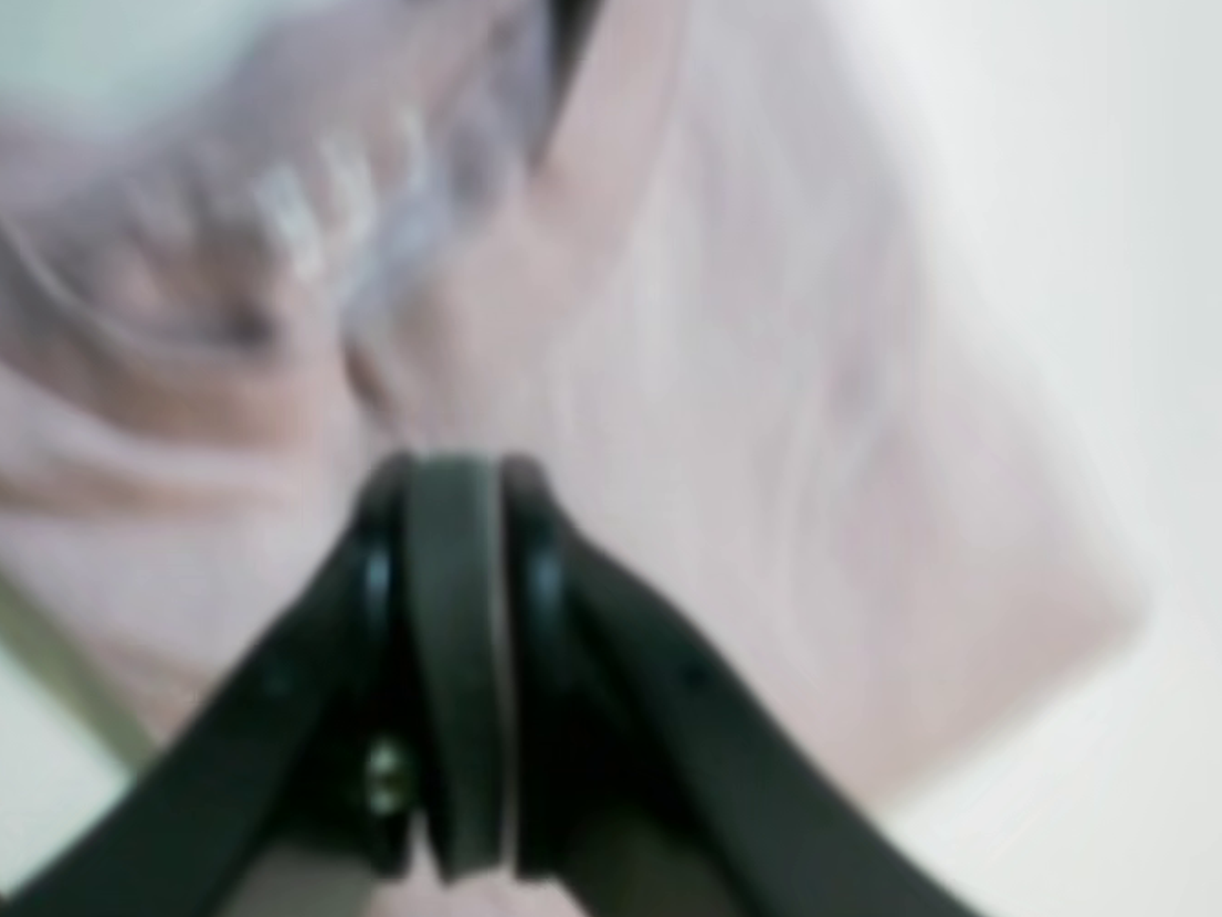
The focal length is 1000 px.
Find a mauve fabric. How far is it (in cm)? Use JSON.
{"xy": [638, 324], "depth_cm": 21.6}
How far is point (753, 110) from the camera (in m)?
0.22
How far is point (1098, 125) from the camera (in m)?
0.23
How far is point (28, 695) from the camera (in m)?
0.21
